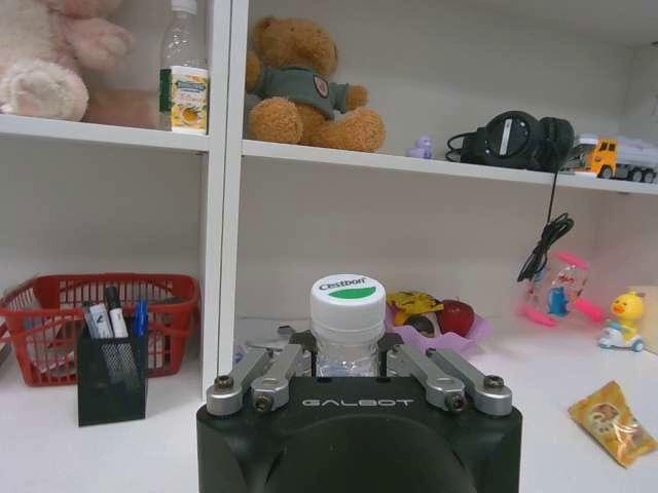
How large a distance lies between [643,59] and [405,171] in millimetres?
815

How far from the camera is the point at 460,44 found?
0.811 meters

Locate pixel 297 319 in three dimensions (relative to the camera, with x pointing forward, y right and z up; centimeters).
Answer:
(79.7, -5.2, -13.8)

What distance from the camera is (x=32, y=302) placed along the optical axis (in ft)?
1.986

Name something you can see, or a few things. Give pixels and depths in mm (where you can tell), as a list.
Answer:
- green-marked white cap (349, 300)
- snack packet (611, 416): 511 mm
- black mesh holder (111, 362)

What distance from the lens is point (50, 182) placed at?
0.629m

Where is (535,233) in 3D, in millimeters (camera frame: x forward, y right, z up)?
(970, 513, 40)

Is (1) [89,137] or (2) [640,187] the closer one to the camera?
(1) [89,137]

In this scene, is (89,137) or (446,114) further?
(446,114)

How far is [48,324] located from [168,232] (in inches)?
9.81

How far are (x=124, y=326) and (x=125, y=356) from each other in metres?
0.053

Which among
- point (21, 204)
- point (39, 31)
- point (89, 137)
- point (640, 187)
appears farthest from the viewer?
point (640, 187)

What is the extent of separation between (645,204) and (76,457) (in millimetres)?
1180

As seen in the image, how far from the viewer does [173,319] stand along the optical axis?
0.564m

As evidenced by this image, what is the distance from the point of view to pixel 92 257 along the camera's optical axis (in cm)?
67.1

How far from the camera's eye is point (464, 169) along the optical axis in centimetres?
58.9

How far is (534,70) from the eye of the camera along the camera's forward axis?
34.63 inches

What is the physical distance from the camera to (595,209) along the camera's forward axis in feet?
3.337
